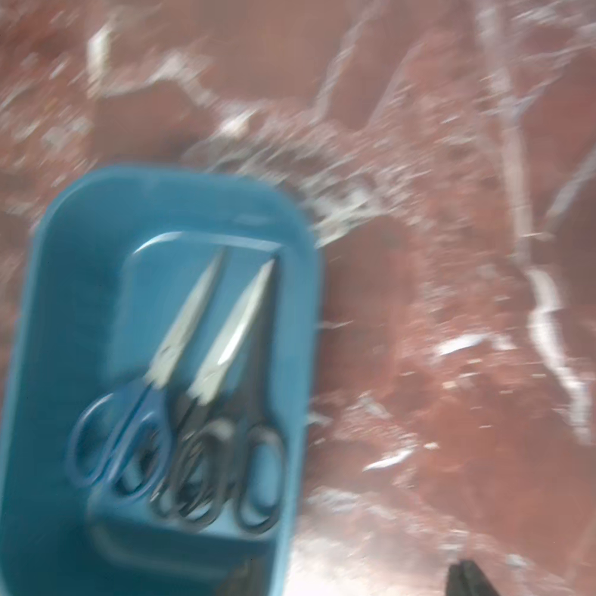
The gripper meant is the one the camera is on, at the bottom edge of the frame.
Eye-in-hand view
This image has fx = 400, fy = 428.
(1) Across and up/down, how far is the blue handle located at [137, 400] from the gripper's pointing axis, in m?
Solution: 0.138 m to the left / 0.051 m down
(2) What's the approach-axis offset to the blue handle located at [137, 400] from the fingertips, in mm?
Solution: roughly 151 mm
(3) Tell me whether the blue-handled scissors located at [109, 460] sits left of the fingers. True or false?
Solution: true
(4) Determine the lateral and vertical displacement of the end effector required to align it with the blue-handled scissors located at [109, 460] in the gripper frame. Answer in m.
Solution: 0.153 m to the left / 0.079 m down
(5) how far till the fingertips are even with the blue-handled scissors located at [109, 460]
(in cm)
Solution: roughly 13.2 cm
